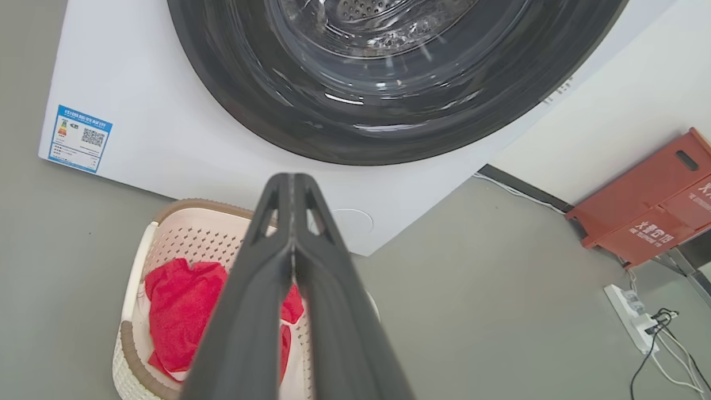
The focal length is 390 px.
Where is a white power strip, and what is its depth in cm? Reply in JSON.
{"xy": [624, 300], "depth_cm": 142.8}
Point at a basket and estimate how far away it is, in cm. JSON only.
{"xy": [198, 227], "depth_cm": 54.5}
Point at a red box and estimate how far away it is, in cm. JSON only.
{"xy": [681, 192], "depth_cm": 143.0}
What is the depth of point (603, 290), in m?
1.483
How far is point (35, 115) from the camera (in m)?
0.645
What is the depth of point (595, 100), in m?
1.342
